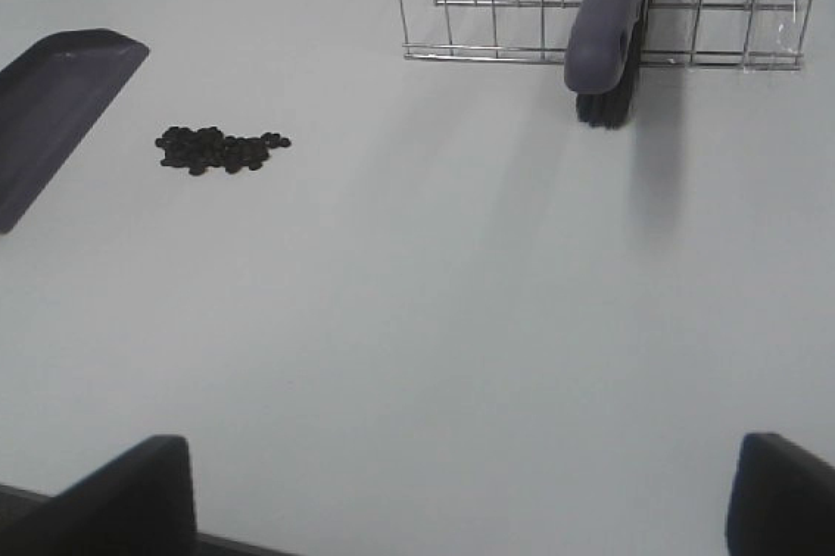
Looking through the wrist camera, the vertical separation between the gripper's forward line and the brush located at (608, 34) is 6.2 cm up.
The distance between the lens and the brush located at (608, 34) is 35.3 cm.
Taken left-right from the claw, the brush located at (608, 34) is located 7.6 cm right.
